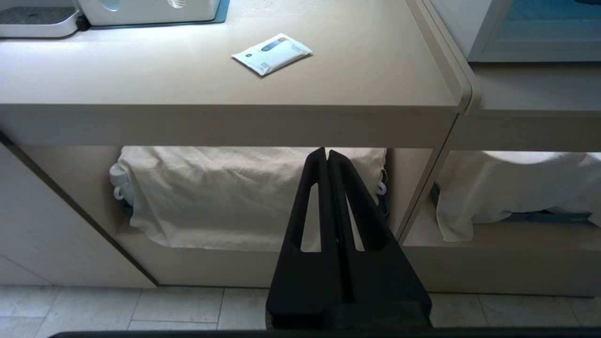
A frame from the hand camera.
please estimate depth for the spot at (72, 177)
Report lengths in inches. Return JSON.
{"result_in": 28.8}
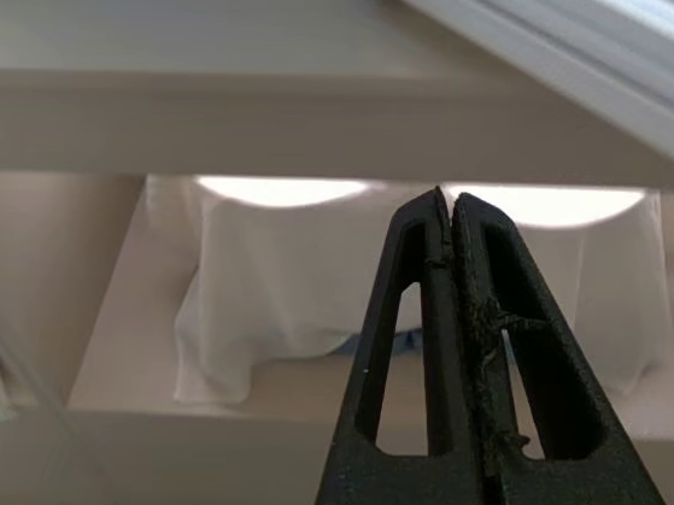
please estimate depth for the spot at (264, 499)
Report lengths in inches. Return JSON.
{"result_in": 42.8}
